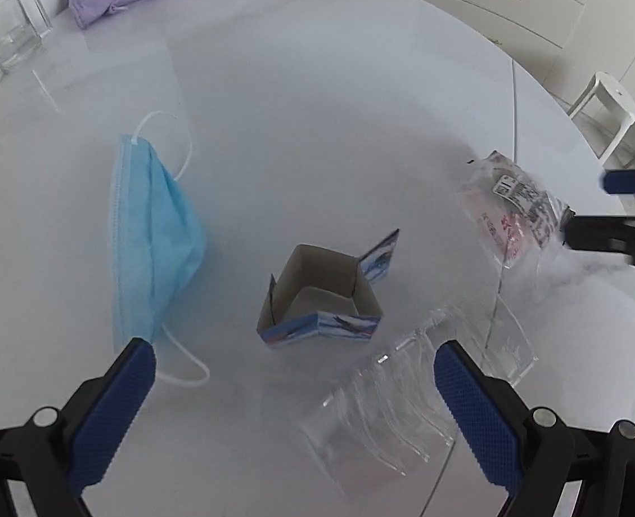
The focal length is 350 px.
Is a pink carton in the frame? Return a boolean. false
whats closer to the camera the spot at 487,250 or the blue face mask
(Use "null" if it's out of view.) the blue face mask
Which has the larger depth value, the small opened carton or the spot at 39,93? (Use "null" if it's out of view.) the spot at 39,93
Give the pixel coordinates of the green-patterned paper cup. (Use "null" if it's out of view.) null
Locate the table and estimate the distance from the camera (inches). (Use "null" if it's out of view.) 300,53, 12.4 inches
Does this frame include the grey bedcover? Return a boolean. false
